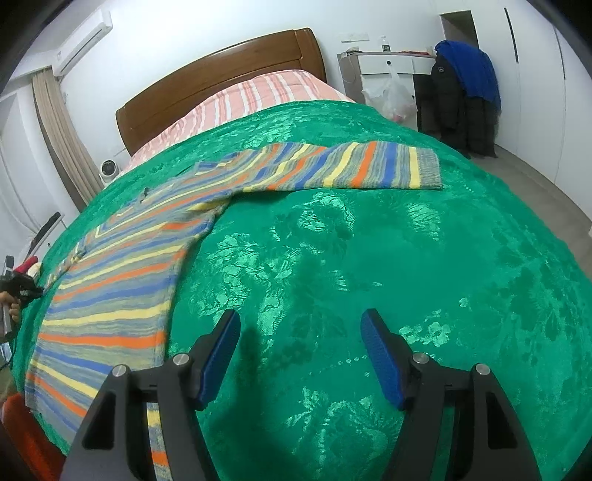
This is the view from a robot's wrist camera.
* **depth of the green bedspread near (370, 296) (cm):** 13
* **measured depth of the striped knitted sweater near (122, 281) (cm):** 20
* **the striped knitted sweater near (122, 281)–the surface at (319, 369) distance (cm):** 24
* **the surface at (406, 176) distance from viewpoint (cm):** 21
* **camera-to-surface at (197, 254) distance (cm):** 21
* **the surface at (319, 369) distance from lens (cm):** 11
* **the green bedspread near (370, 296) to the surface at (104, 259) straight line (cm):** 38
* **the surface at (279, 148) depth (cm):** 35
